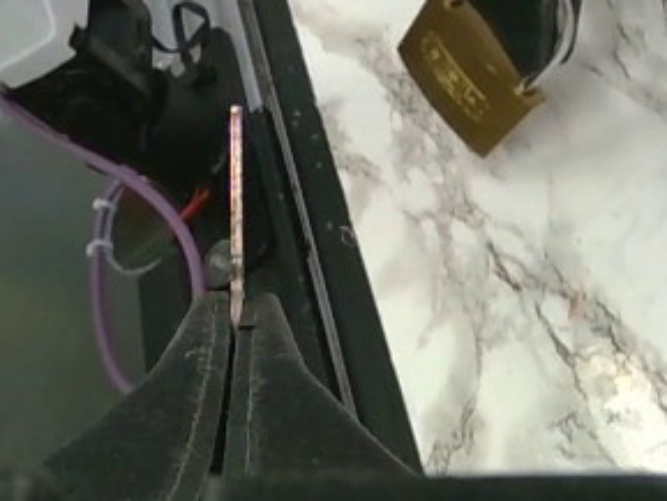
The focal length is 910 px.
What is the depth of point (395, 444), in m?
0.411
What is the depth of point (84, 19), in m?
0.474
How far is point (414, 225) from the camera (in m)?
0.452
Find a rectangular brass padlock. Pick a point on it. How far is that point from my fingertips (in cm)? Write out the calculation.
Where the fingertips would meet: pixel (241, 314), depth ≈ 14.9 cm
Rectangular brass padlock: pixel (453, 56), depth ≈ 39.0 cm
Ahead = object depth − fingertip depth = 39.0 − 14.9 = 24.1 cm
Right of the fingertips ≈ 8.1 cm
Down from the fingertips ≈ -7.9 cm
Total distance = √(ahead² + right² + down²) = √(24.1² + 8.1² + (-7.9)²) = 26.6 cm
